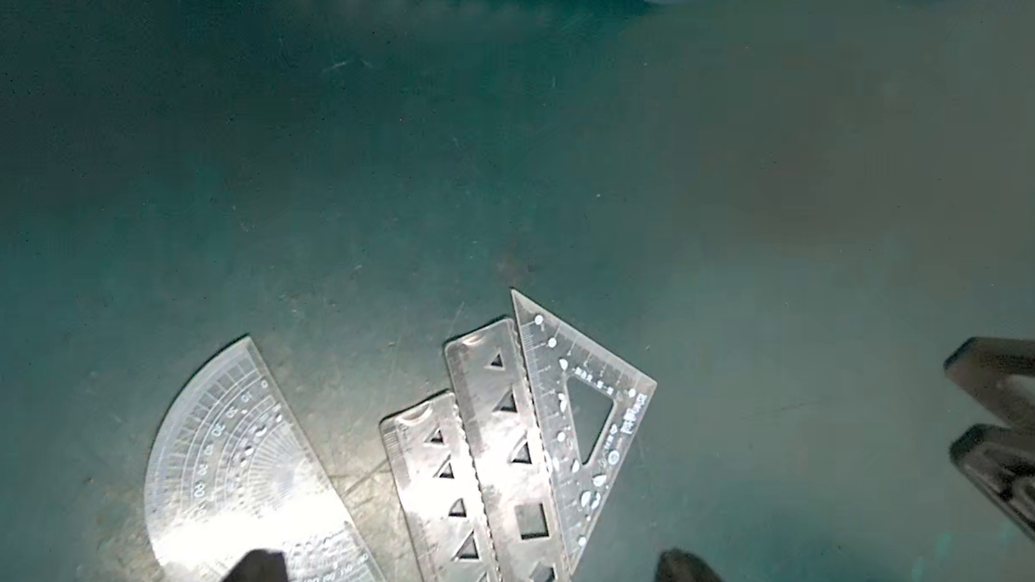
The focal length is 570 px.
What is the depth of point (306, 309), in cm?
19.6
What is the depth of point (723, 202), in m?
0.271
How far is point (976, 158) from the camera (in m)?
0.356
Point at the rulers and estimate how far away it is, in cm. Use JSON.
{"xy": [496, 503], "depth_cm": 23.3}
